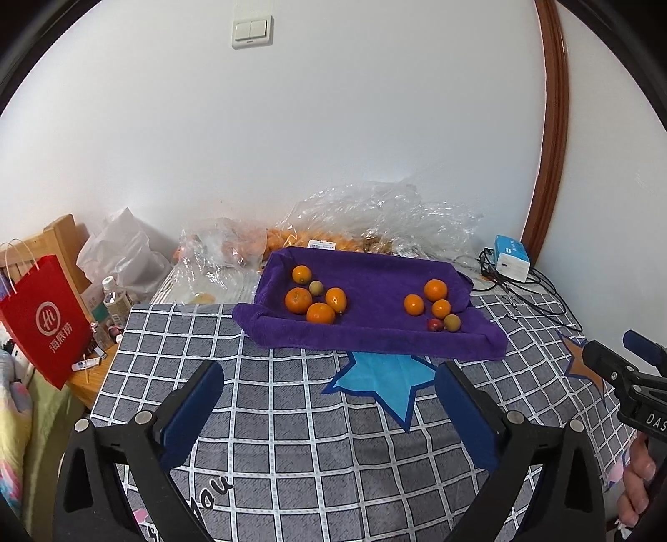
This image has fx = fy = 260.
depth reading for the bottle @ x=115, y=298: 390 mm
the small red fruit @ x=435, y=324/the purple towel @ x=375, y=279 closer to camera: The small red fruit
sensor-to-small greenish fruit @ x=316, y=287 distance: 412 mm
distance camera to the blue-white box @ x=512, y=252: 499 mm
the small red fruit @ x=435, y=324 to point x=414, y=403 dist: 127 mm
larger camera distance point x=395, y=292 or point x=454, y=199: Point x=454, y=199
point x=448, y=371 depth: 96 mm
